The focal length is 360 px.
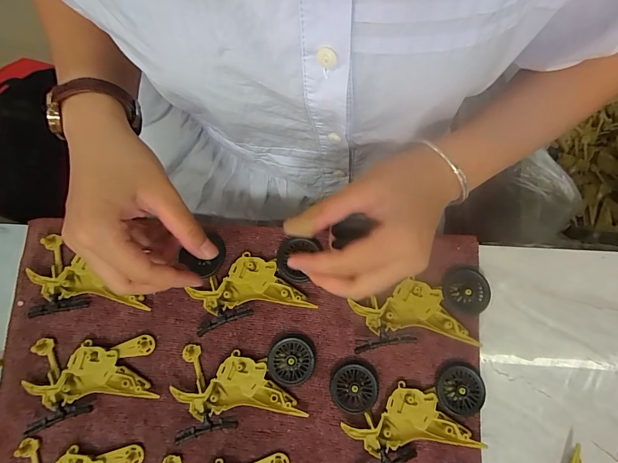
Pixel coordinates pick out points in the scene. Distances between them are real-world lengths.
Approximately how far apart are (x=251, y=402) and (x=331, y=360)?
0.071 meters

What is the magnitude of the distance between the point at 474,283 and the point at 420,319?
5.5 cm

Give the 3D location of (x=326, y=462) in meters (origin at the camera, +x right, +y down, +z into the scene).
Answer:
(0.014, 0.180, 0.276)

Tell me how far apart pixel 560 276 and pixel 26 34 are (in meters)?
1.771

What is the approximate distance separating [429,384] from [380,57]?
0.243m

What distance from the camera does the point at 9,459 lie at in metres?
0.295

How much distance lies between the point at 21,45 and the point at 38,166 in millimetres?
1012

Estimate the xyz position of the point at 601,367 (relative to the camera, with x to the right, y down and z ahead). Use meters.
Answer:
(0.238, 0.110, 0.275)

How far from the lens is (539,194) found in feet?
1.311

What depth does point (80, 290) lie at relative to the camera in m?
0.311

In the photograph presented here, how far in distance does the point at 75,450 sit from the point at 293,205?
0.277 metres

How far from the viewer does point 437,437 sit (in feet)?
0.874

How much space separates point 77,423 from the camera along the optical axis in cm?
29.9

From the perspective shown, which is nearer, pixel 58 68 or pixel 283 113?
pixel 283 113

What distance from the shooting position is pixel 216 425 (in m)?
0.276

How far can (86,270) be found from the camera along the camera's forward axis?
31.4cm

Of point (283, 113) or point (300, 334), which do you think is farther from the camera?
point (300, 334)

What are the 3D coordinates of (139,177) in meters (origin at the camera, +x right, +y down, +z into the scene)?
(-0.107, -0.035, 0.233)

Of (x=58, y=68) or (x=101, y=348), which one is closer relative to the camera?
(x=58, y=68)

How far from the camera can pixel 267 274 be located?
30.1 centimetres

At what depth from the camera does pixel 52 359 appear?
0.306m
